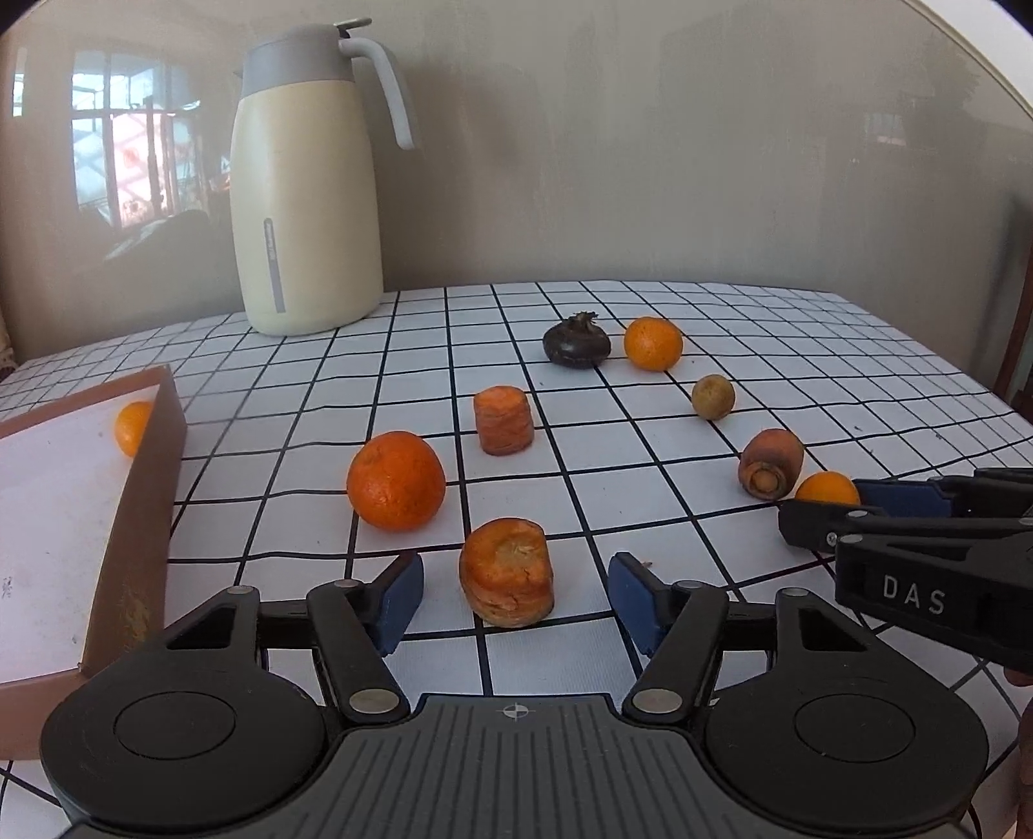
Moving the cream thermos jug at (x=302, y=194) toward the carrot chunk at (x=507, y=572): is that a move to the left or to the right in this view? right
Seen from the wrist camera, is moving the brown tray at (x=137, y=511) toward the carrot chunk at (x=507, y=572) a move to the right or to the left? right
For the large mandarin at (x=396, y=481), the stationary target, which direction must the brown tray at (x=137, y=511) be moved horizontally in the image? right
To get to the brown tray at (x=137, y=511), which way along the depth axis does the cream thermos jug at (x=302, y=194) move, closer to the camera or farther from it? closer
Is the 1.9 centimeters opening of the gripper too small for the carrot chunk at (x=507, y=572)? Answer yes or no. yes
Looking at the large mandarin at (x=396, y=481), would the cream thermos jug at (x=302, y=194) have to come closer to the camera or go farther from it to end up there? closer
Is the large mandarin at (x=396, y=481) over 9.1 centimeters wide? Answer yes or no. no
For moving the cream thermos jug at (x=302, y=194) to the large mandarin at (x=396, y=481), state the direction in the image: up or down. down
